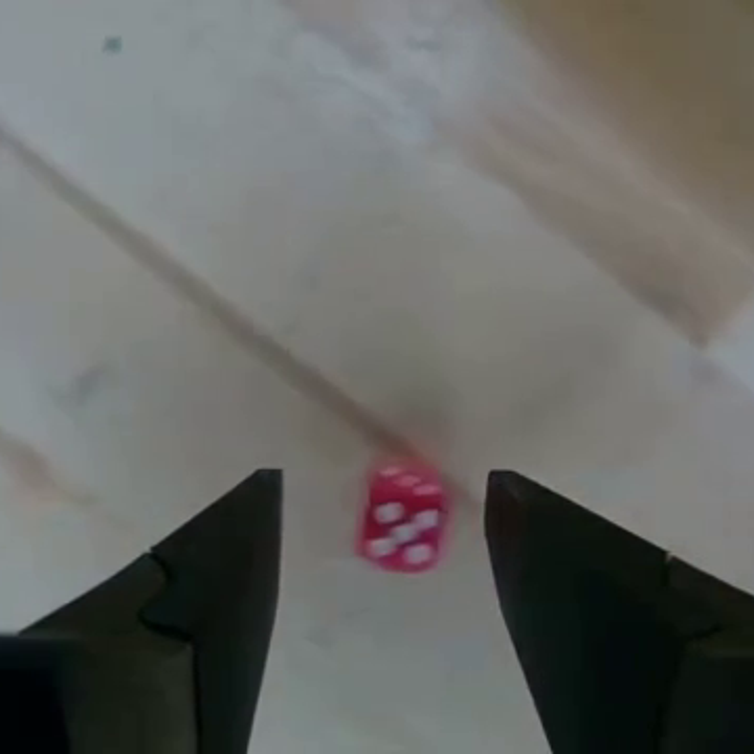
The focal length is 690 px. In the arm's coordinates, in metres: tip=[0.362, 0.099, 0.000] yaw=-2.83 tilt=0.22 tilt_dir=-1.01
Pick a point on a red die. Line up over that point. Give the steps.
Red die: pixel (401, 530)
Where the gripper would land: (390, 476)
Gap right in the image ≈ 0.002 m
Gap up in the image ≈ -0.010 m
Image right, in the arm's axes = (cos(yaw), sin(yaw)) = (cos(-2.83), sin(-2.83)) = (-0.952, -0.307)
Image up, in the arm's axes = (-sin(yaw), cos(yaw)) = (0.307, -0.952)
Move = gap right × image right + gap up × image up = 0.002 × (-0.952, -0.307) + (-0.010) × (0.307, -0.952) = (-0.005, 0.009) m
Target = tip + move = (0.362, 0.099) + (-0.005, 0.009) = (0.357, 0.108) m
Length of the move = √((-0.005)² + 0.009²) = 0.010 m
Lined up to begin with (within 0.02 m)? 0.010 < 0.02, so yes
